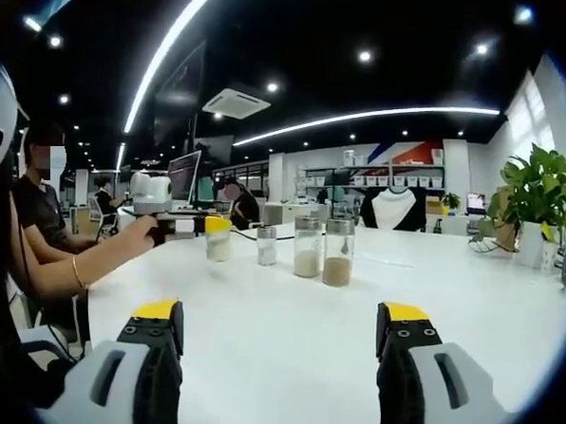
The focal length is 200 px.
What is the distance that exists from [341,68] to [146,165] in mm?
5564

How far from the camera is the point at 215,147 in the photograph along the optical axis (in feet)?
6.65

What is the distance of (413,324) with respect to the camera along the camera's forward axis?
72 millimetres

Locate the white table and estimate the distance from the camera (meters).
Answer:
[282,367], 0.152 meters

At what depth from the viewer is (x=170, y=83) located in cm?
78.3

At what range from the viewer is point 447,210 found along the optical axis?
6.938ft

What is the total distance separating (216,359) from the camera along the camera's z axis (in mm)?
155

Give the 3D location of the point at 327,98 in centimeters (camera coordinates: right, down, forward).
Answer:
(85.4, -219.4, 335.2)

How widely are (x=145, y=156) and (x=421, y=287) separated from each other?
6.59m

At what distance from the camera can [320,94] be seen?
3219 millimetres

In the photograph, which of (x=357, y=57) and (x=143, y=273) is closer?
(x=143, y=273)

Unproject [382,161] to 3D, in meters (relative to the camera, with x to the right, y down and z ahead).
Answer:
(2.673, -1.362, 4.824)

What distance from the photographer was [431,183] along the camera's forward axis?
3.67 m

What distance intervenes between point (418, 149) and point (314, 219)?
5247 mm

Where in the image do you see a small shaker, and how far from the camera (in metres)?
(266, 245), 0.455 metres

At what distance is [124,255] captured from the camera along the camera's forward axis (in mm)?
255

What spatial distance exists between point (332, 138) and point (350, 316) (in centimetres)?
573.0

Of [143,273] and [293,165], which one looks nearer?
[143,273]

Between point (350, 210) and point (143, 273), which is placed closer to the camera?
point (143, 273)
